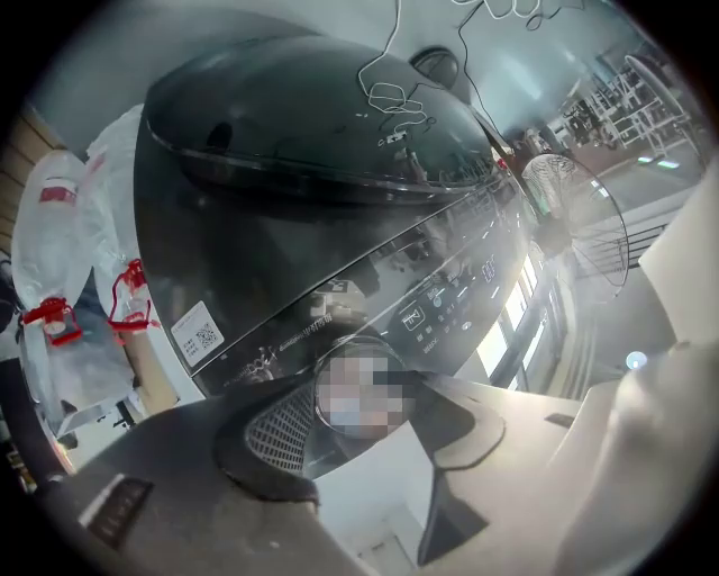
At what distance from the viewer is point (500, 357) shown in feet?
5.637

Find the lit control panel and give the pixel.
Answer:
(451, 309)

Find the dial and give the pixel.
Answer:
[349, 350]

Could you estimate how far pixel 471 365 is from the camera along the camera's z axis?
3.504ft

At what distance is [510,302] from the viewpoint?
1.832 metres
